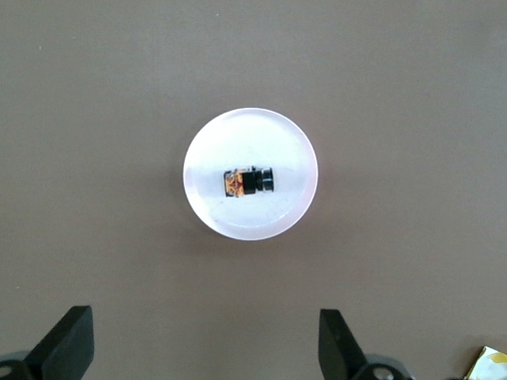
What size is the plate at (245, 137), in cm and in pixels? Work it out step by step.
Real size ≈ 18.5 cm
Edges: (184, 174), (317, 174)
Size in the image = 317 − 184 = 133 px
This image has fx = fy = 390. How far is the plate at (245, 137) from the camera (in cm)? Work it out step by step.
Distance from the camera = focal length × real size / size in the image = 390 × 18.5 / 133 = 54.2 cm
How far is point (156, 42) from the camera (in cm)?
51.3
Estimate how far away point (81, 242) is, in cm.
56.4
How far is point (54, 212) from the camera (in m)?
0.555
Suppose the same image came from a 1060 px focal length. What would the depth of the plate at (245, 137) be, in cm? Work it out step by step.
Distance from the camera = focal length × real size / size in the image = 1060 × 18.5 / 133 = 147.4 cm
